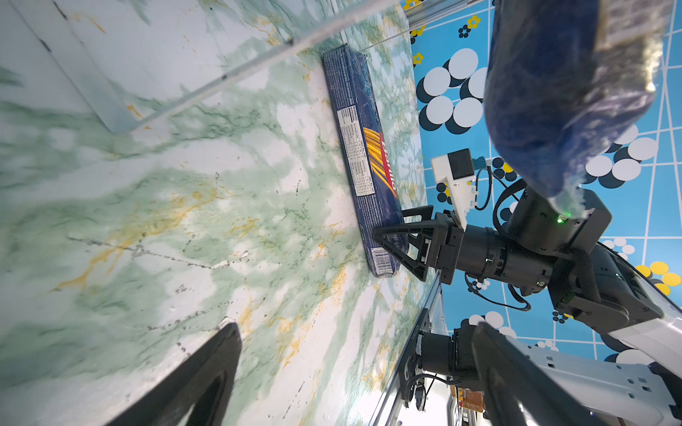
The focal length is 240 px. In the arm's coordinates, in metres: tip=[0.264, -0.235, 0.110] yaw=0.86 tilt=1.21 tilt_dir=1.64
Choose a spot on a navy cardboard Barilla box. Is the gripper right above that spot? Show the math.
Navy cardboard Barilla box: at (346, 70)
Going straight down, the gripper lands at: (203, 313)
Offset right in the image ~ 0.105 m
Offset up in the image ~ 0.223 m
Image right, in the arm's axes = (cos(yaw), sin(yaw)) = (cos(0.86), sin(0.86)) = (0.652, 0.758)
Image up, in the arm's axes = (-sin(yaw), cos(yaw)) = (-0.758, 0.652)
Move = offset right * image right + offset up * image up = 0.105 * (0.652, 0.758) + 0.223 * (-0.758, 0.652) = (-0.101, 0.225) m
New position = tip + move = (0.264, -0.235) + (-0.101, 0.225) = (0.163, -0.010) m
Distance to move = sqrt((-0.101)**2 + 0.225**2) = 0.247 m
Lined up (within 0.02 m)? 0.247 >= 0.02, so no
